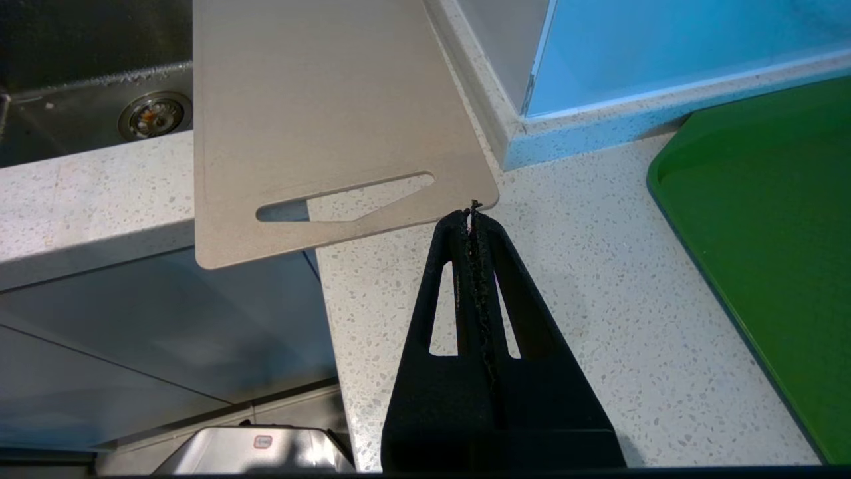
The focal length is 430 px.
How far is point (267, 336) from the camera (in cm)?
72.3
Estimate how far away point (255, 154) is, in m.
0.410
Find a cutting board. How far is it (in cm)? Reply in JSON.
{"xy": [332, 114], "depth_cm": 42.8}
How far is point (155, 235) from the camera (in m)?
0.391
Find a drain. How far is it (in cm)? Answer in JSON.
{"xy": [157, 114], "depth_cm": 75.6}
